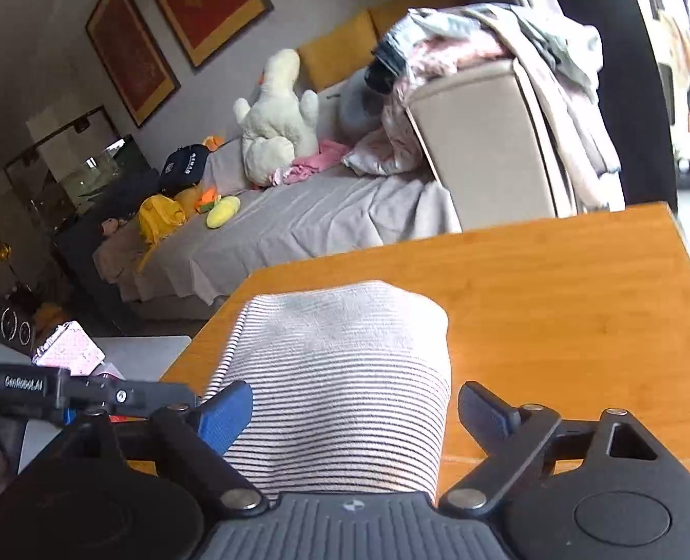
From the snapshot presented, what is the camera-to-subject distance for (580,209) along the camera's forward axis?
2.486 ft

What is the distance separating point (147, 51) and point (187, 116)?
0.581 m

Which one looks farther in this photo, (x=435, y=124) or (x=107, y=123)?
(x=107, y=123)

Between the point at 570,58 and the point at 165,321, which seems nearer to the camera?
the point at 570,58

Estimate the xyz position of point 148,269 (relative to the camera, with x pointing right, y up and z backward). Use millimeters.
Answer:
(-984, 60, -1739)

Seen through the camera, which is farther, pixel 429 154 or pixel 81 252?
pixel 81 252

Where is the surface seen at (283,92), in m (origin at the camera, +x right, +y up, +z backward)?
(-0.255, 0.776, -1.433)

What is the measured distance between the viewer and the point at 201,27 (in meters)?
1.659

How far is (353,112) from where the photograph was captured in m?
1.297

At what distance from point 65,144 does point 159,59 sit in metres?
1.141

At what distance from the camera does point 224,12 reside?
1544mm

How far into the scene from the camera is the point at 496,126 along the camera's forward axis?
62.0cm

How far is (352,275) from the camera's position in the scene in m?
0.444

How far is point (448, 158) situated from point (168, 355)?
0.745 metres

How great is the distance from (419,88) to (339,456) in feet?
2.367

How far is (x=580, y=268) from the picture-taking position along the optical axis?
270 mm

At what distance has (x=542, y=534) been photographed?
0.042 meters

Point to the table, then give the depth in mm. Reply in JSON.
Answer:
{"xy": [580, 297], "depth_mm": 248}
